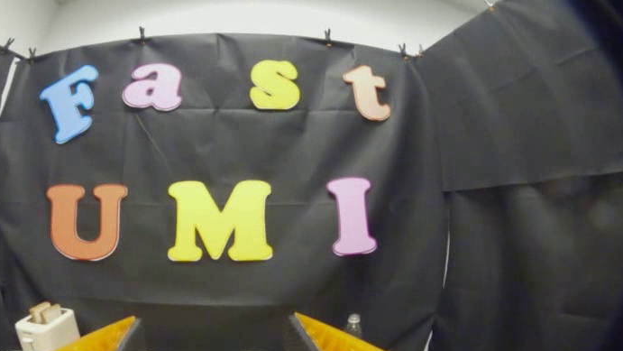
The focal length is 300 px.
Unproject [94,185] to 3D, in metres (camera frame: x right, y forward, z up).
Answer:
(-0.738, 0.796, -0.022)

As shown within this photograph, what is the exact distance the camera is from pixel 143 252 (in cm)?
81.1

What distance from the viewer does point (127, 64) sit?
941 mm

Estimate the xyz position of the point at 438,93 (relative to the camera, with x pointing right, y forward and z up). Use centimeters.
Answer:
(64.7, 125.8, 44.7)

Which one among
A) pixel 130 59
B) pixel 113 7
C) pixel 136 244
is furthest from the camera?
pixel 113 7

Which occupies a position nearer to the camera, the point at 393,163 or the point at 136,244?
the point at 136,244

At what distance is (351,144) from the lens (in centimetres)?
116.3

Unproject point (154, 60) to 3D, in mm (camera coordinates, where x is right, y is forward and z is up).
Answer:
(-592, 988, 565)

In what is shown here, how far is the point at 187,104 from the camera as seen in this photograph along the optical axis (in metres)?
1.000

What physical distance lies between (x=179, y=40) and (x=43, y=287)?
1269 millimetres

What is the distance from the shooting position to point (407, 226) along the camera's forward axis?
112.5 cm

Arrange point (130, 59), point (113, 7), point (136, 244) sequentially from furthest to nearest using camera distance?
point (113, 7), point (130, 59), point (136, 244)

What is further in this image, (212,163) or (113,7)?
(113,7)

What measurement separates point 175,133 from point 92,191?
0.389 m

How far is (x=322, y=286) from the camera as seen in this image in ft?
3.161

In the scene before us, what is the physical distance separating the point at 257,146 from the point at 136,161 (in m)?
0.444

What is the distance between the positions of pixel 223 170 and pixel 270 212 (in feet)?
0.776

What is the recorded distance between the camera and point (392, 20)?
5.334ft

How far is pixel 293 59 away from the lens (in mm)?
1214

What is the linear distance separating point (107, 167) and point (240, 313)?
75.4 cm

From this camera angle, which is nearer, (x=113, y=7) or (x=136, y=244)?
(x=136, y=244)

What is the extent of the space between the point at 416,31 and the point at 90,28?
1.986m

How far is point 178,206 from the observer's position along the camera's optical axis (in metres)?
0.903
